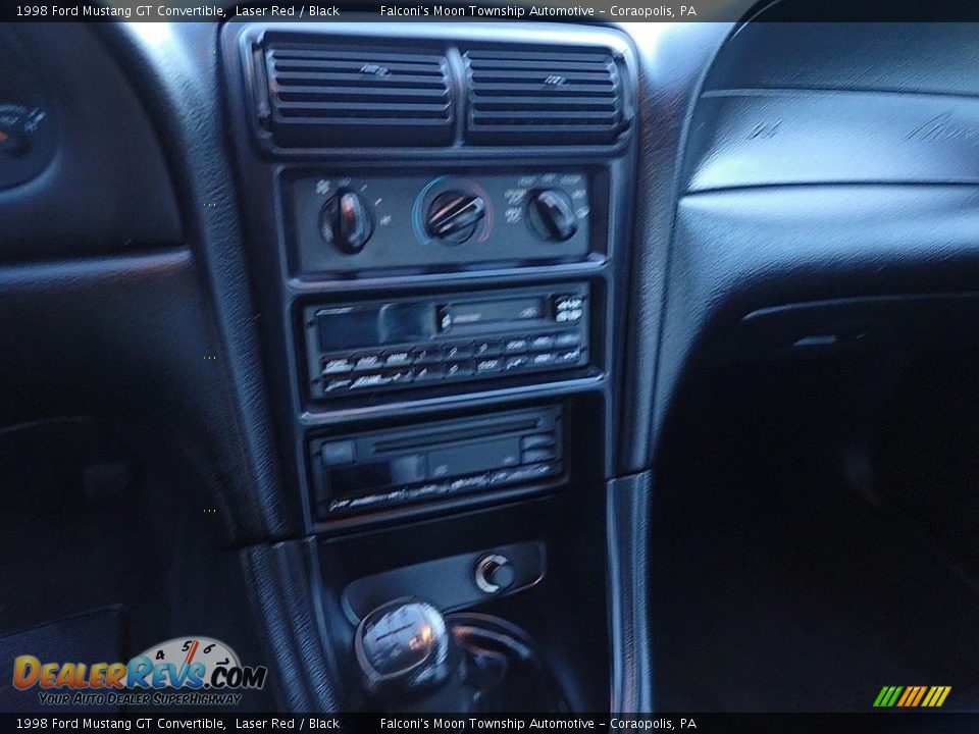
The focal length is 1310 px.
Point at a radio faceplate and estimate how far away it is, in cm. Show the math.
Position in the image: (446, 338)
Opposite edges: (307, 355), (588, 322)
Size in the image = sqrt((588 - 307)^2 + (355 - 322)^2) = 283 px
Physical size ≈ 18.9 cm
Distance from the camera = focal length * physical size / size in the image = 1310 * 18.9 / 283 = 87.5 cm
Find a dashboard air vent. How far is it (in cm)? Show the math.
Position in the image: (357, 96)
Opposite edges: (269, 90), (451, 104)
Size in the image = sqrt((451 - 269)^2 + (104 - 90)^2) = 183 px
Physical size ≈ 11.1 cm
Distance from the camera = focal length * physical size / size in the image = 1310 * 11.1 / 183 = 79.5 cm
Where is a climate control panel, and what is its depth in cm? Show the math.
Position in the image: (441, 219)
Opposite edges: (291, 225), (594, 216)
Size in the image = sqrt((594 - 291)^2 + (225 - 216)^2) = 303 px
Physical size ≈ 19.6 cm
Distance from the camera = focal length * physical size / size in the image = 1310 * 19.6 / 303 = 84.7 cm
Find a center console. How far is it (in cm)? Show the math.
Position in the image: (446, 333)
Opposite edges: (415, 28), (476, 695)
Size in the image = sqrt((476 - 415)^2 + (695 - 28)^2) = 670 px
Physical size ≈ 44.7 cm
Distance from the camera = focal length * physical size / size in the image = 1310 * 44.7 / 670 = 87.4 cm
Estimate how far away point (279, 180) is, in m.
0.807
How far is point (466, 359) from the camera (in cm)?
88.5
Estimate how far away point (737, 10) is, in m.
0.883
